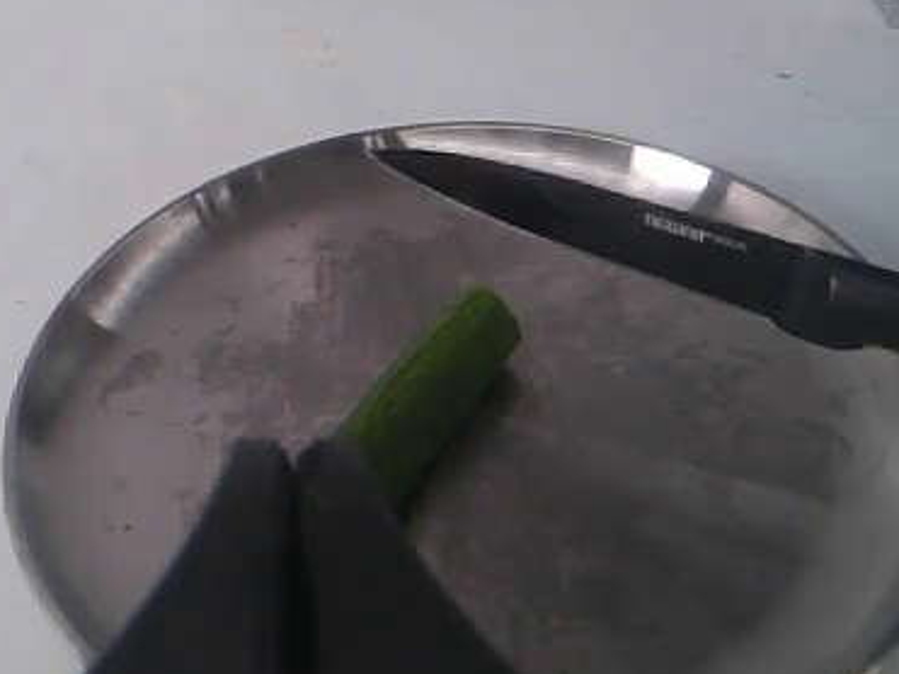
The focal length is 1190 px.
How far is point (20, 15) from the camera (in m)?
0.611
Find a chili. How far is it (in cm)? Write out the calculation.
Position in the image: (432, 389)
Endpoints: (395, 363), (469, 418)
Apparent span = sqrt((469 - 395)**2 + (418 - 363)**2) = 92 px
Physical span ~ 2.6 cm
Depth = focal length * physical span / apparent span = 1190 * 2.6 / 92 = 33.6 cm
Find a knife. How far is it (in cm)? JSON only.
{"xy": [670, 233], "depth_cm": 32.0}
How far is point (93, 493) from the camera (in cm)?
32.7
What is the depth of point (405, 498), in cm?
31.5
